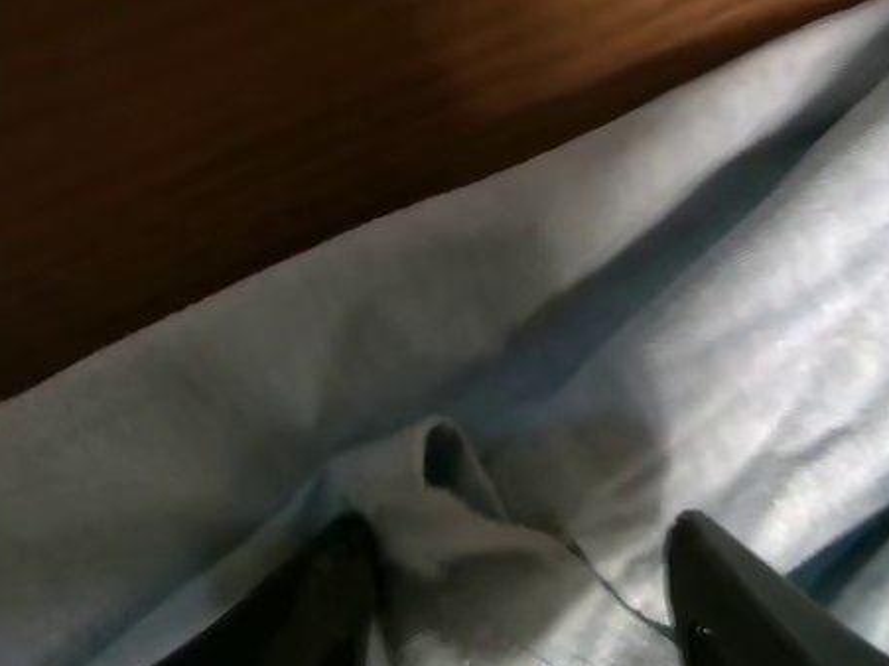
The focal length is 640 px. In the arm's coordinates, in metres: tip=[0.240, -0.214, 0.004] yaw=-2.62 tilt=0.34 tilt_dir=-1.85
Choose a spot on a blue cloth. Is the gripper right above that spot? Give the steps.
Blue cloth: at (458, 497)
Where the gripper would land: (513, 546)
Error right in the picture ≈ -0.008 m
Error up in the picture ≈ 0.007 m
Picture right, in the arm's axes = (cos(yaw), sin(yaw)) = (cos(-2.62), sin(-2.62)) = (-0.867, -0.498)
Picture up, in the arm's axes = (-sin(yaw), cos(yaw)) = (0.498, -0.867)
Move = error right · picture right + error up · picture up = -0.008 · (-0.867, -0.498) + 0.007 · (0.498, -0.867) = (0.010, -0.002) m
Target = tip + move = (0.240, -0.214) + (0.010, -0.002) = (0.250, -0.216) m
Length of the move = √(0.010² + (-0.002)²) = 0.010 m
Lined up (within 0.02 m)? 0.010 < 0.02, so yes
